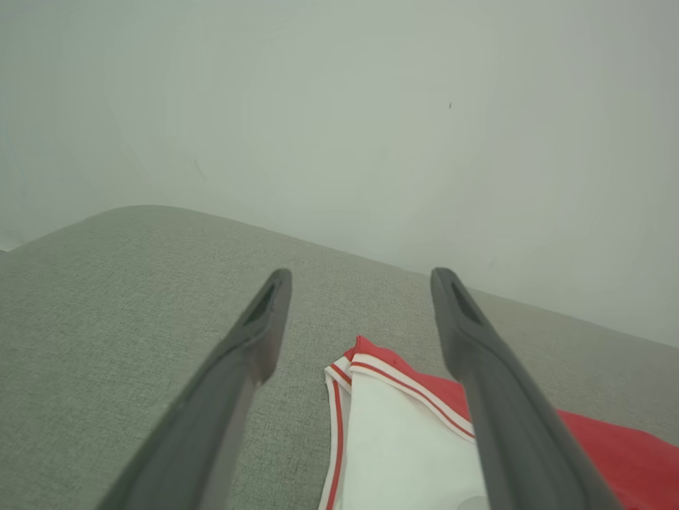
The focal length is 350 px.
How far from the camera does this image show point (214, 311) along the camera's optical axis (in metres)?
0.312

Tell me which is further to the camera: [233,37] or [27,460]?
[233,37]

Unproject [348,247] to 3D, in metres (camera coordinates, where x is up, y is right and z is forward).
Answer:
(0.015, 0.020, 0.680)

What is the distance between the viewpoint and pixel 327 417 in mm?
239

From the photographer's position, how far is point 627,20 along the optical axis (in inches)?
19.33

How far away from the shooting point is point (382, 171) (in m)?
0.620

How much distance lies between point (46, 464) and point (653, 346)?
0.731m

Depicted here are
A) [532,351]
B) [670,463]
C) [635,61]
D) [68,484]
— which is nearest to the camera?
[68,484]

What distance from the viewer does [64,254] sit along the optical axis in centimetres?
35.5

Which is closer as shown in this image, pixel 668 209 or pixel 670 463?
pixel 670 463

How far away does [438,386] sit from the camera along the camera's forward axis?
0.264 m

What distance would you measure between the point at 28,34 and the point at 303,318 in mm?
718

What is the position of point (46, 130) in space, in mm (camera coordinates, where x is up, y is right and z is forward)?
(233, -549, 653)

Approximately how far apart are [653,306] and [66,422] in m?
0.941

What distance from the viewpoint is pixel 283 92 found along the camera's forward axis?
58.9cm

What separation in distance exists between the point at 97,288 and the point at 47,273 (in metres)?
0.058

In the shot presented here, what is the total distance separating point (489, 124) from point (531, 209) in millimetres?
176

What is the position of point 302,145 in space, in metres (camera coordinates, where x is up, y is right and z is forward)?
(0.194, -0.064, 0.618)

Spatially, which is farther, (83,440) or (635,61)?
(635,61)

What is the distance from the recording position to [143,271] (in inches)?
13.64

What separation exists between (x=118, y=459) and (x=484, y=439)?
213mm

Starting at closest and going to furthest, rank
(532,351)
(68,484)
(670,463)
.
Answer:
1. (68,484)
2. (670,463)
3. (532,351)

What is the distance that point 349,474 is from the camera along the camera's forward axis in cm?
20.1
